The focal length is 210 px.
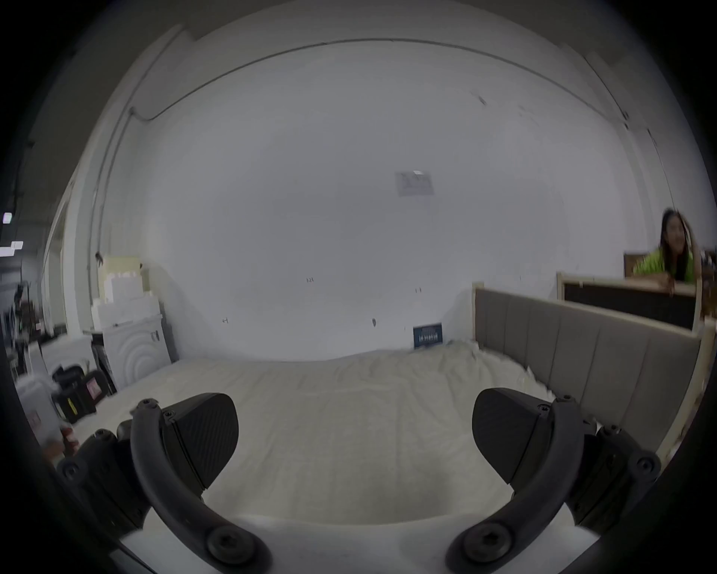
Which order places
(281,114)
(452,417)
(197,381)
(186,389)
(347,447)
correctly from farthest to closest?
1. (281,114)
2. (197,381)
3. (186,389)
4. (452,417)
5. (347,447)

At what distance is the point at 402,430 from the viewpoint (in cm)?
52.0

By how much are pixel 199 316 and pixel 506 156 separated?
2531 mm

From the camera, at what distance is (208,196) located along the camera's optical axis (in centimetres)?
118.8

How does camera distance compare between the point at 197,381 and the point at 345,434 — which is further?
the point at 197,381

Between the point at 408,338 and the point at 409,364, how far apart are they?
0.280 meters

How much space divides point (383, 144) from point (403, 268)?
2.613 feet

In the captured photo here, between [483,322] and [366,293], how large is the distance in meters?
0.665

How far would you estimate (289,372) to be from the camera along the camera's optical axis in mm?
1017

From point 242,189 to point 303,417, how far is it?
1.361m

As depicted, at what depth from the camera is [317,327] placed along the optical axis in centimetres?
122.9

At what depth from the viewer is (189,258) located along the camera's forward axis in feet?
4.028

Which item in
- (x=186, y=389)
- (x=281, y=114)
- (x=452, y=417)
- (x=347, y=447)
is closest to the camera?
(x=347, y=447)

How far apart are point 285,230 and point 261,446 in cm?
110.2

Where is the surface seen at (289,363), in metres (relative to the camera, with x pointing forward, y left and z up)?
(1.176, 0.412, -0.450)

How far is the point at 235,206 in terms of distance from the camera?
1.191m

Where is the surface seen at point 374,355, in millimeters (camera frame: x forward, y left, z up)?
(1135, -87, -378)

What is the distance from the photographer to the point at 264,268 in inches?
47.84

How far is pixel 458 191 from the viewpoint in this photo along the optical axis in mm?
1149

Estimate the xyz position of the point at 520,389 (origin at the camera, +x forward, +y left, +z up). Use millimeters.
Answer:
(526, -543, -345)

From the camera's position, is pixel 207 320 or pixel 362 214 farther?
pixel 207 320

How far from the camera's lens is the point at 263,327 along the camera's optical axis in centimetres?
124.0

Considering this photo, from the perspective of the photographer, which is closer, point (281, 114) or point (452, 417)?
point (452, 417)
